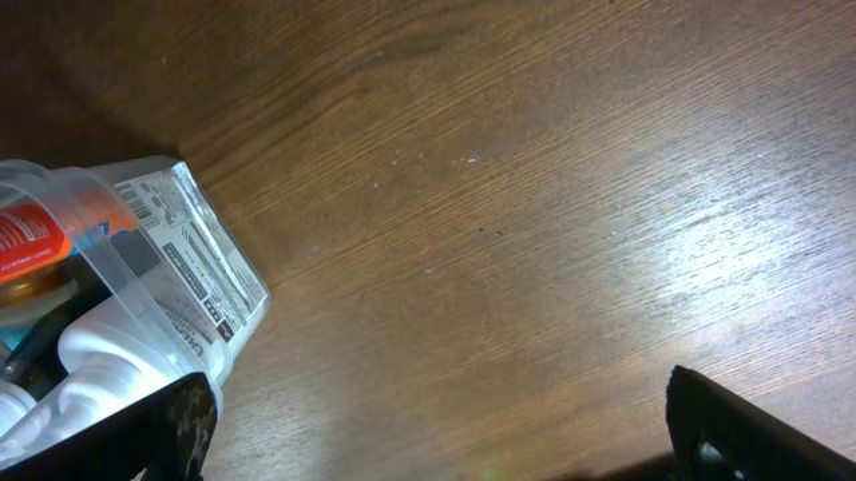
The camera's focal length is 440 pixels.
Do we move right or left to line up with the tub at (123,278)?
Hmm, left.
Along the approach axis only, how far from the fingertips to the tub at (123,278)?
Around 76 mm forward.
